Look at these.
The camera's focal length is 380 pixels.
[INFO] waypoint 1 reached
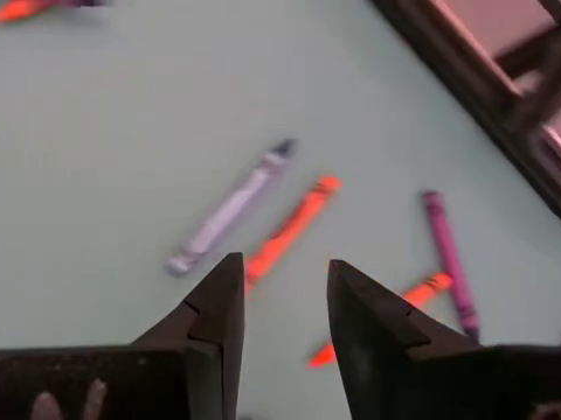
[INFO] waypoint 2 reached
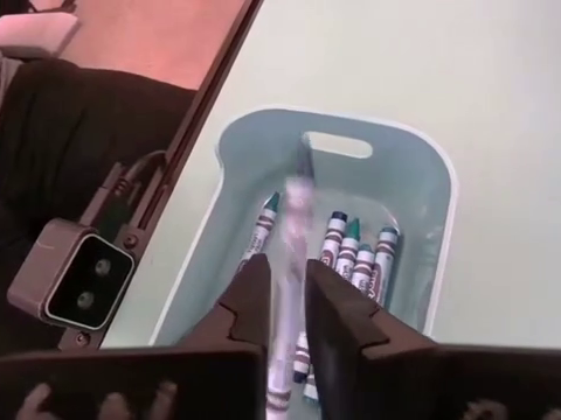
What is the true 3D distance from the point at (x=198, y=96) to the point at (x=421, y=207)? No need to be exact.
17 centimetres.
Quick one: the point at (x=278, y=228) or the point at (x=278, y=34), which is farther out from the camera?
The point at (x=278, y=34).
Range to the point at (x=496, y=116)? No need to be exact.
23 centimetres.
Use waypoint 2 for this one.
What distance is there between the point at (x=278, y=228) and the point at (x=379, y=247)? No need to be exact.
5 centimetres.
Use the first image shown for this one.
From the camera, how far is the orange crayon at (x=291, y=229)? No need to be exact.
20 centimetres.
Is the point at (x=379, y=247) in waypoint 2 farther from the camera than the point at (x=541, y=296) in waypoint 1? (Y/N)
N.
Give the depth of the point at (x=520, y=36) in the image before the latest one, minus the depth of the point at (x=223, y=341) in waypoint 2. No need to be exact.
19 centimetres.
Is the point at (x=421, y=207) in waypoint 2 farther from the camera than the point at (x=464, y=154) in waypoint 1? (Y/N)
N.
